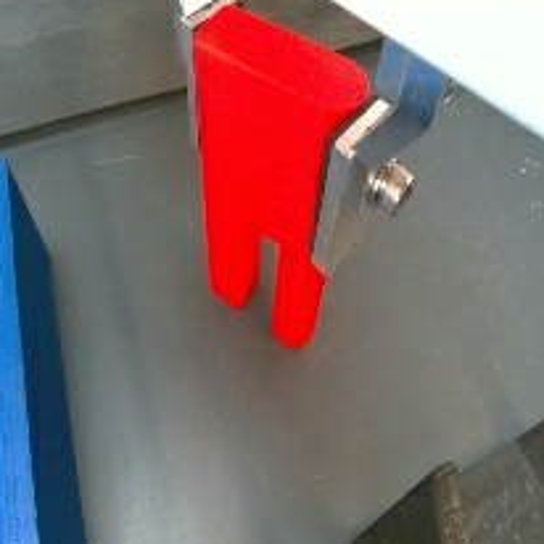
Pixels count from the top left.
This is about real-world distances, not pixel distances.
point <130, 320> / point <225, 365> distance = 0.05 m
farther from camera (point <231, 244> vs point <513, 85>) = point <231, 244>
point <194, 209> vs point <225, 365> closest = point <225, 365>
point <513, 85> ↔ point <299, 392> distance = 0.13 m
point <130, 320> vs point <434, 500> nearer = point <434, 500>
